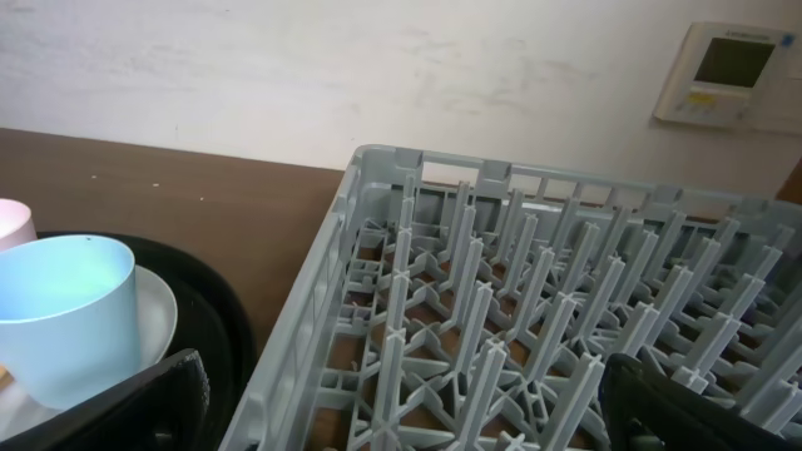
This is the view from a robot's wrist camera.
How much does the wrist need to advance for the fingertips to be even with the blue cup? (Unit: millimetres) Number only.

144

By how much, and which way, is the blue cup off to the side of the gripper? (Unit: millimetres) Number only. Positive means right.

-210

